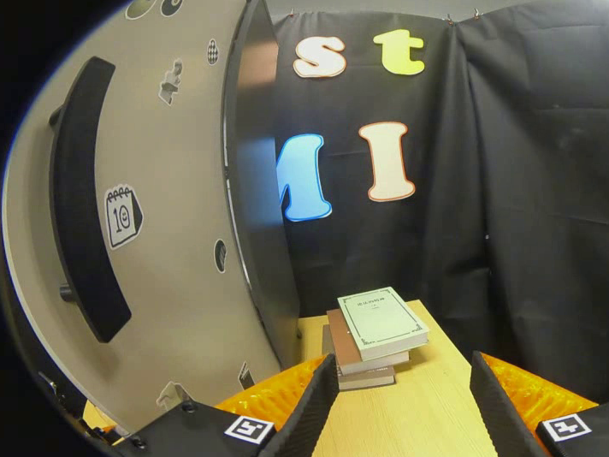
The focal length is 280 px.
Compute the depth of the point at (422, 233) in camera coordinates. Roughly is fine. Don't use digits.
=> eight hundred twenty-five millimetres
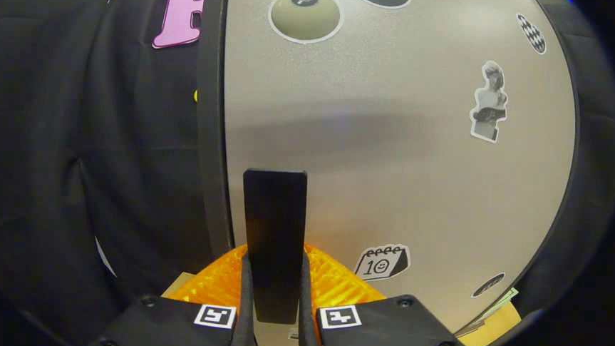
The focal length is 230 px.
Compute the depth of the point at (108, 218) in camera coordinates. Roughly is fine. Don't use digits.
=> five hundred eighteen millimetres
